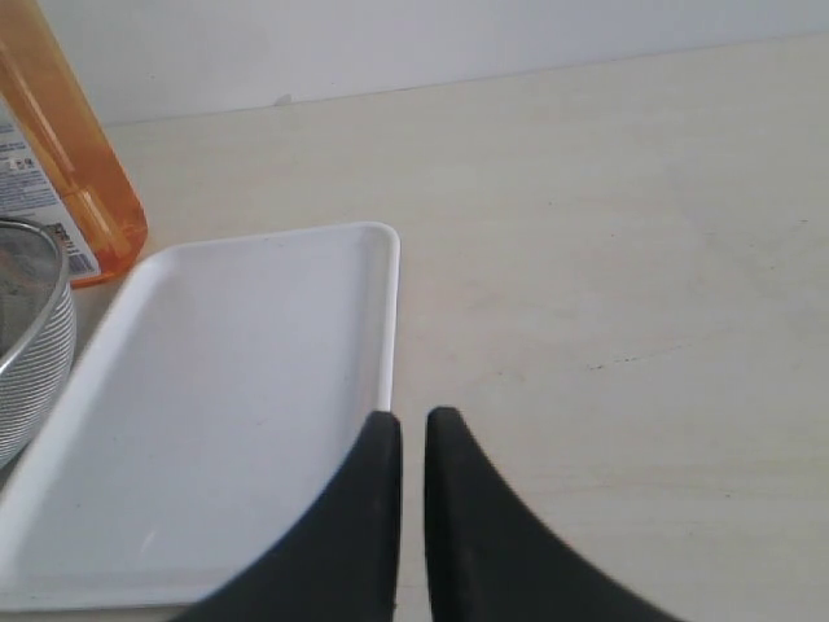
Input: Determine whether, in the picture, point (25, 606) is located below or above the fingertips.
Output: below
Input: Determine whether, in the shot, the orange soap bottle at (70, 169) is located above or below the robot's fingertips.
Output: above
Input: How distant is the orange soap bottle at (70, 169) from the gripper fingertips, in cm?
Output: 39.5
